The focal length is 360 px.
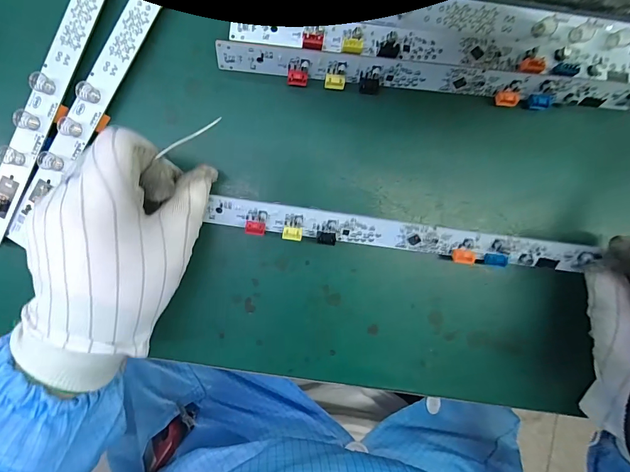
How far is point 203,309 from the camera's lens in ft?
0.804

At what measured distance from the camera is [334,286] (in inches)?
10.17

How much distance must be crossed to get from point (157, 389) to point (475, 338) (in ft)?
1.093

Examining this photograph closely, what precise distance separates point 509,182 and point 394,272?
107mm

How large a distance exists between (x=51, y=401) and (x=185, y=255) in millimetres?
98

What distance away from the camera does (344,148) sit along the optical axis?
0.256 m

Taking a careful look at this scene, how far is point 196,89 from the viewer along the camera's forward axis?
24.0 cm

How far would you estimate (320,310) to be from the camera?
0.848 ft

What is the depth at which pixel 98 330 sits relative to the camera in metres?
0.173

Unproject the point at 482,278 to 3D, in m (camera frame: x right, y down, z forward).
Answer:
(0.116, 0.030, 0.263)

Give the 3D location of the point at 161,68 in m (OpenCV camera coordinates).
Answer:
(-0.101, -0.110, 0.233)

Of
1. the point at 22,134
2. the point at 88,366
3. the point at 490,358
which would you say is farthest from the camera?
the point at 490,358

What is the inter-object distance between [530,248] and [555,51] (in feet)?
0.426

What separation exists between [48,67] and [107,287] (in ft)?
0.522

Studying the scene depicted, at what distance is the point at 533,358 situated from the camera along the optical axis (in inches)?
10.73

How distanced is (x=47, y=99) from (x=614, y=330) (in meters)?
0.381

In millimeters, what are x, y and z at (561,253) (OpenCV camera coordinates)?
(165, 12, 258)

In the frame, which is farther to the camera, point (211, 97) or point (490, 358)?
point (490, 358)

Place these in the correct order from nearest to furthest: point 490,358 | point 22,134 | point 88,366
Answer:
1. point 88,366
2. point 22,134
3. point 490,358

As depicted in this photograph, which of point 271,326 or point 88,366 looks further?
point 271,326

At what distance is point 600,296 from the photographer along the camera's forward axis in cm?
24.4

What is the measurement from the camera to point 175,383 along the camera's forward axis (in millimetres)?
385

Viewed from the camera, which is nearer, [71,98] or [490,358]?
[71,98]
